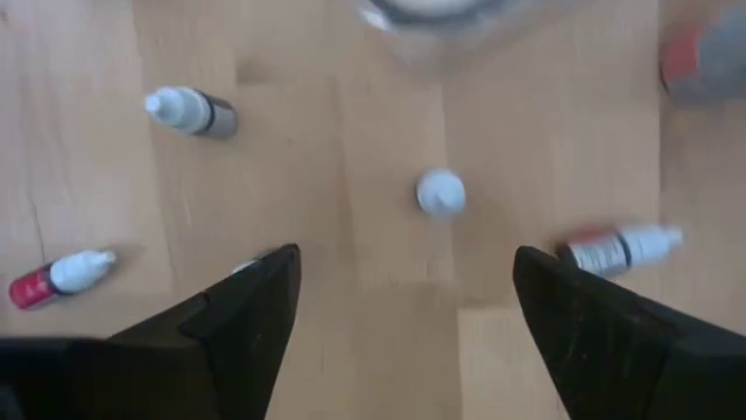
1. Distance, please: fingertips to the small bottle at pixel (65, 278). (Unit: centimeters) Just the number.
17.1
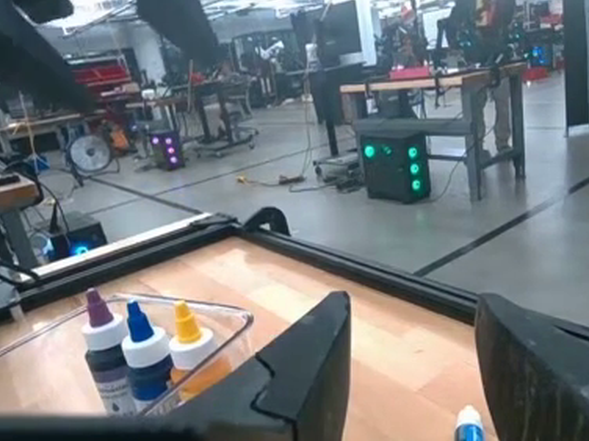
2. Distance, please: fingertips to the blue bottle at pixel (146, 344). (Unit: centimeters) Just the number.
25.3
